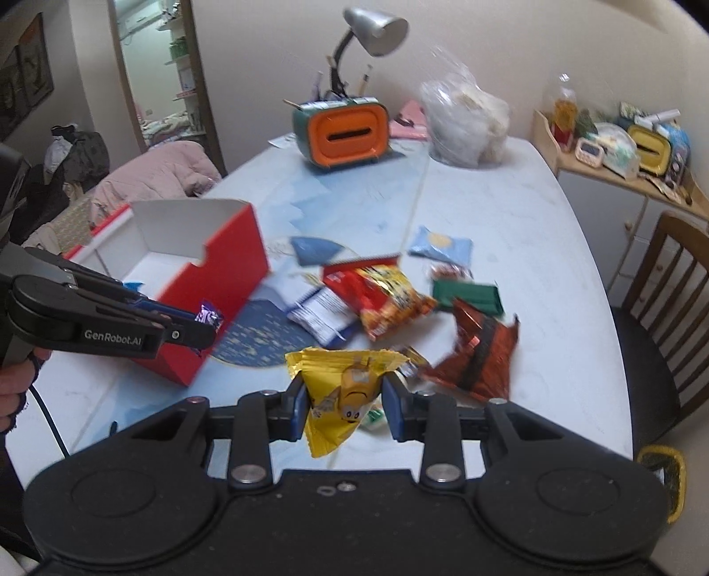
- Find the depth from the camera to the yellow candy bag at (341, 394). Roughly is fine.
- 13 cm
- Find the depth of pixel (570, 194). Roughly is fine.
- 67 cm
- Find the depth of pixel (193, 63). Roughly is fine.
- 201 cm
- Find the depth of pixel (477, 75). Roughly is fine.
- 81 cm
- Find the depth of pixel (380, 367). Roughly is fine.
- 14 cm
